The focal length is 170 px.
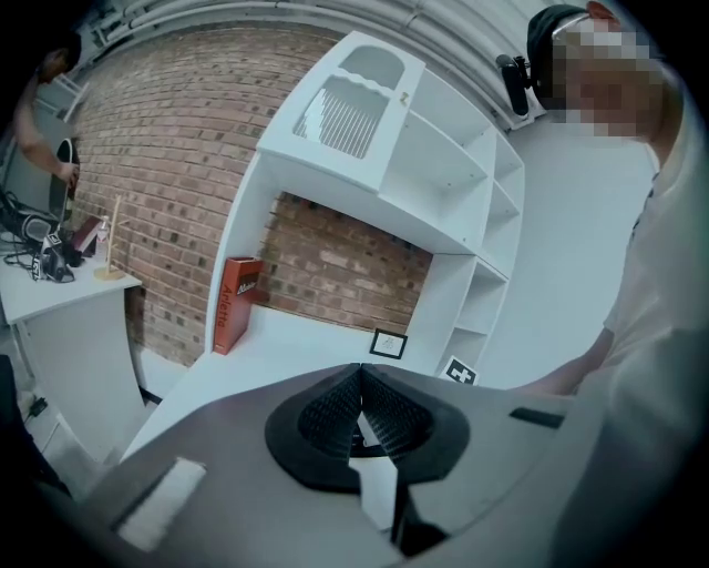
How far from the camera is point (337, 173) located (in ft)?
1.097

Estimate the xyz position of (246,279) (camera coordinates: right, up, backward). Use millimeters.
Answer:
(-292, 7, -396)

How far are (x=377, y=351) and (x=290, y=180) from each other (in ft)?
2.324

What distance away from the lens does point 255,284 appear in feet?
1.585

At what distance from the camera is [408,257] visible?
30.73 inches

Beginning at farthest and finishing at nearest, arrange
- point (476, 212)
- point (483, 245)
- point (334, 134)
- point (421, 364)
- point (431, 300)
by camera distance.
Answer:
point (483, 245)
point (431, 300)
point (421, 364)
point (476, 212)
point (334, 134)

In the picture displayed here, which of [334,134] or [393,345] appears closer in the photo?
[334,134]

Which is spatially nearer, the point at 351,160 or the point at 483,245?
the point at 351,160

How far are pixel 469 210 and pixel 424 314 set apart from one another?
0.462 meters

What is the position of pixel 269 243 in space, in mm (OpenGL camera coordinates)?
(-343, 151, -608)

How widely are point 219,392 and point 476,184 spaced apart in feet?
3.339

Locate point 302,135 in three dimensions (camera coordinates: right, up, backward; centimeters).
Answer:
(-12.3, 33.3, -30.1)

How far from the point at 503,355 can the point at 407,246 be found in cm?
85.5

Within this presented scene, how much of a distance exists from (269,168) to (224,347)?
0.484 meters

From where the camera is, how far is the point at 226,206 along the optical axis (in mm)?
536

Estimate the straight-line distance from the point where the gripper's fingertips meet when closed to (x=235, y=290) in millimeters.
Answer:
378

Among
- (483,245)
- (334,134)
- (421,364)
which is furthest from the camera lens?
(483,245)

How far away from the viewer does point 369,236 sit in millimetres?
712

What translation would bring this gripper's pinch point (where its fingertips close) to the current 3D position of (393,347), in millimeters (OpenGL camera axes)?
(156, -241, -596)

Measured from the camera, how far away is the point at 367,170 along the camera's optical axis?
1.134 ft

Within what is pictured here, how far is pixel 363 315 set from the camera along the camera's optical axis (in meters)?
0.767

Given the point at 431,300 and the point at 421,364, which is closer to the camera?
the point at 421,364

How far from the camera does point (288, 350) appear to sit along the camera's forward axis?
506 millimetres

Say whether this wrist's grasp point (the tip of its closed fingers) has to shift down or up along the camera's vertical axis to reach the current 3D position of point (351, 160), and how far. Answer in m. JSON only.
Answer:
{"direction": "up", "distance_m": 0.331}

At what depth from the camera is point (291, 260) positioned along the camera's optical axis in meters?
0.642

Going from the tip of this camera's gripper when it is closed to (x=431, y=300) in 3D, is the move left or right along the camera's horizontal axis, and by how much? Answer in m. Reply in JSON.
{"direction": "right", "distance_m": 0.303}

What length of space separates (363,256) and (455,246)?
0.368 meters
